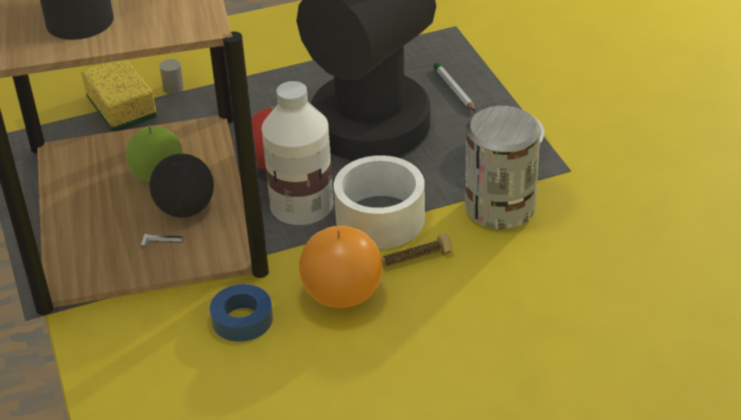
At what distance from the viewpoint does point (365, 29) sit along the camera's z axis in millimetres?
1335

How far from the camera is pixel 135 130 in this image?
4.916 feet

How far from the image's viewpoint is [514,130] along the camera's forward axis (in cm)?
130.7

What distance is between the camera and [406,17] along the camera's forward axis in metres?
1.378

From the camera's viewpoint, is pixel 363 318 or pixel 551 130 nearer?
pixel 363 318

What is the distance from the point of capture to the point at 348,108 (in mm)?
1448

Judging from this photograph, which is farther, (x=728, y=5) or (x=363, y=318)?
(x=728, y=5)

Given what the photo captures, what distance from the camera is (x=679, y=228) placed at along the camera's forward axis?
135.5 cm

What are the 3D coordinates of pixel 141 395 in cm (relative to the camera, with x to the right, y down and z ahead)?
(-21.0, 17.0, 120.7)

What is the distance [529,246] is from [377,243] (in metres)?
0.156

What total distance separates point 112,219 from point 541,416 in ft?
1.653

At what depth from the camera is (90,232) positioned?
4.488ft

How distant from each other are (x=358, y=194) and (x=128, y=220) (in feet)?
0.798

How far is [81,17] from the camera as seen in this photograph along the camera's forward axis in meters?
1.133

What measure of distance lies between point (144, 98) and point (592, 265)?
0.548 metres

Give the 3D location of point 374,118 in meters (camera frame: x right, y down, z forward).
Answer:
(0.004, -0.100, 1.448)
